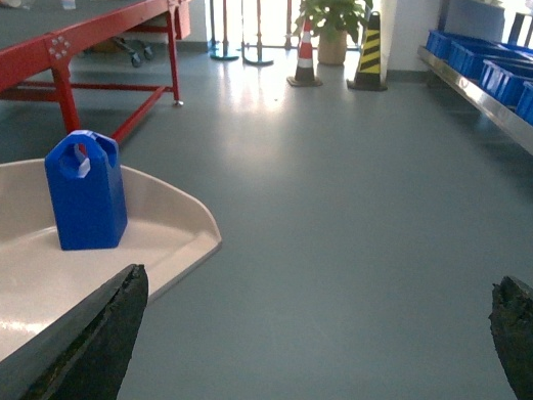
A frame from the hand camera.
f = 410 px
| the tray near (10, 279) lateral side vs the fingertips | left |
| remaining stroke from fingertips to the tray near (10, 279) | 5 inches |
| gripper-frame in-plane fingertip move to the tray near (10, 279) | left 8 inches, down 6 inches |
